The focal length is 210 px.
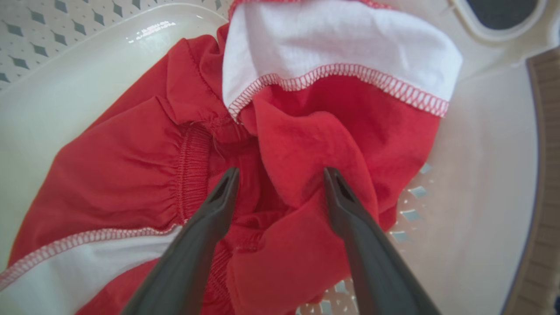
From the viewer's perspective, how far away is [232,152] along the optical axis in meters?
0.139

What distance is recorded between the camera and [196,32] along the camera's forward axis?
161 millimetres

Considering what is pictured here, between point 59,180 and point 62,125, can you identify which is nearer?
point 59,180

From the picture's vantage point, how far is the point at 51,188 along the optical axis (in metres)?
0.119

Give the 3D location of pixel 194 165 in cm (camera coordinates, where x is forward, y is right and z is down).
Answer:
(13.8, -5.7, -0.2)

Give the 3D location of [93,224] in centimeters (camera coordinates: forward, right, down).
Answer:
(12.2, -11.4, 3.4)

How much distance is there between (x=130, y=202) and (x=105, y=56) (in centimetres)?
10.9

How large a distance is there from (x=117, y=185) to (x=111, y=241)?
1.32 inches

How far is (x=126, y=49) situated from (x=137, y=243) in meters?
0.138

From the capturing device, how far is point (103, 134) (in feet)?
0.409

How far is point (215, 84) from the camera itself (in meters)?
0.128

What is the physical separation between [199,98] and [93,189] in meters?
0.085

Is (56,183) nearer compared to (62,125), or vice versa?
(56,183)

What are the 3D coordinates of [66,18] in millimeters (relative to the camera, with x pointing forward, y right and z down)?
(113, -127, -89)

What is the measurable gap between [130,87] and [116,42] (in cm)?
3.4

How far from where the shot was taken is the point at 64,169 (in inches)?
4.74

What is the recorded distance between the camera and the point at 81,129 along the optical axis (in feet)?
0.485

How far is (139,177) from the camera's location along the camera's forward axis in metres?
0.128

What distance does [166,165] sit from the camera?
0.135m
